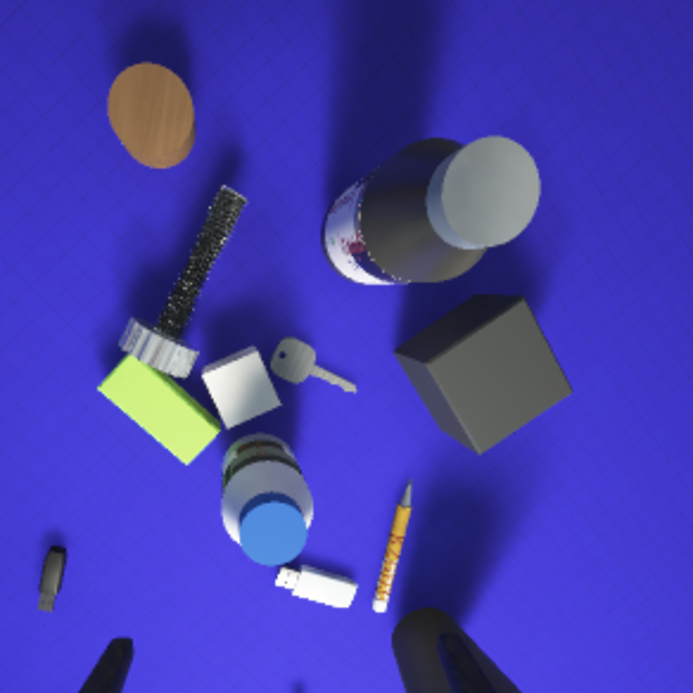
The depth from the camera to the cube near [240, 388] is 28.9 cm.
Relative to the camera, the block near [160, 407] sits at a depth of 29.0 cm.
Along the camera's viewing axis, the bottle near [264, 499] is 23.9 cm out.
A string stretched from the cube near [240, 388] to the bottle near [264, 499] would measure 6.9 cm.
